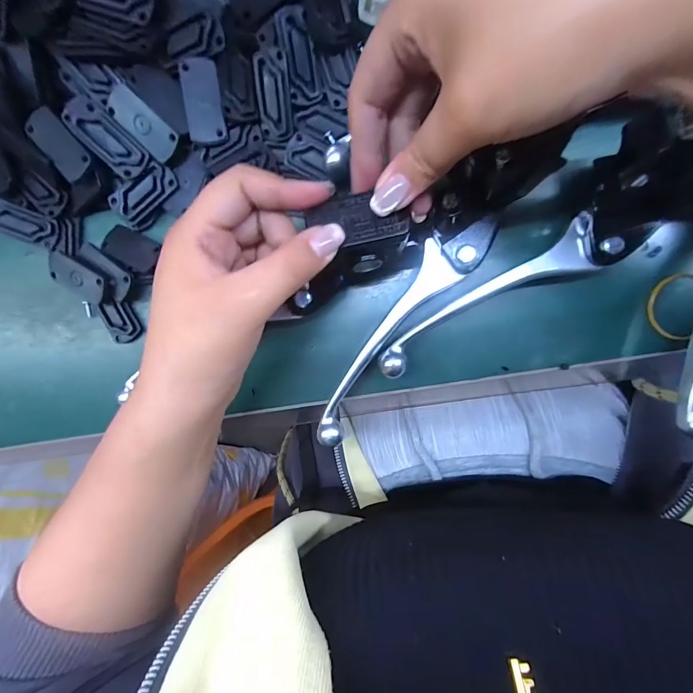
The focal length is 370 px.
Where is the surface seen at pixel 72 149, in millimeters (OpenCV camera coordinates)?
(-177, -127, 237)

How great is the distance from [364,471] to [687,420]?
21.1 cm

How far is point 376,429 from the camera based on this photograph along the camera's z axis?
305 mm

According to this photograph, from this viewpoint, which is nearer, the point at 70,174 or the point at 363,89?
the point at 363,89

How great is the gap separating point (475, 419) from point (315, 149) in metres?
0.221

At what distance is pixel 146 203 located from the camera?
0.840 ft

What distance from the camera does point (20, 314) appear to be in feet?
0.947

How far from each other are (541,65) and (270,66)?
176 mm

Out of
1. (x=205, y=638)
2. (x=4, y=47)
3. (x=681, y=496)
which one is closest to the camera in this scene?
(x=205, y=638)

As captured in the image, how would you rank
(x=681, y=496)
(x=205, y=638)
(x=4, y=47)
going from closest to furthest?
(x=205, y=638), (x=681, y=496), (x=4, y=47)

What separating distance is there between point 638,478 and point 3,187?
0.481m

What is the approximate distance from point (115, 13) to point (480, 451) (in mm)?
355

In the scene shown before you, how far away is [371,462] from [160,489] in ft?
0.517

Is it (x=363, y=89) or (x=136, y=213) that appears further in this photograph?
(x=136, y=213)

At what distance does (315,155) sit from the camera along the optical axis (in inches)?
9.66

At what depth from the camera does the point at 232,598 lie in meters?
0.162

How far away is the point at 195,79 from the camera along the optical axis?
9.21 inches

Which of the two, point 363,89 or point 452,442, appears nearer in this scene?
point 363,89

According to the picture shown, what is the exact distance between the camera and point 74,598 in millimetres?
194

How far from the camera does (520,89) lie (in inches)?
4.76

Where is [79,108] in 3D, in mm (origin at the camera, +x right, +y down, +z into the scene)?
(-171, -152, 236)

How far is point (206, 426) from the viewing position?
0.650 ft

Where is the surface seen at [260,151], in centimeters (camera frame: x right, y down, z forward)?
(-5.6, -12.7, 24.1)
